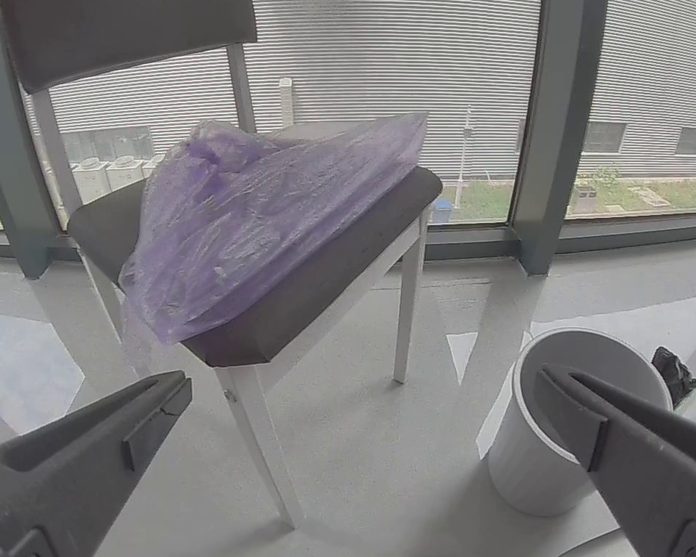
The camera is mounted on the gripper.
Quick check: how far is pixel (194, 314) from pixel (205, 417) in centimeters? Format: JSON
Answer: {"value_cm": 51.9}
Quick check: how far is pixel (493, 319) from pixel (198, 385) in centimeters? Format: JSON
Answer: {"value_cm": 65.3}
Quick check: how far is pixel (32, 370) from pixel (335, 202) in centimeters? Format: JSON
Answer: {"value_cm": 87.5}
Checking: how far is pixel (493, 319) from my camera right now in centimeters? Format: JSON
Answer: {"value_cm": 85.1}
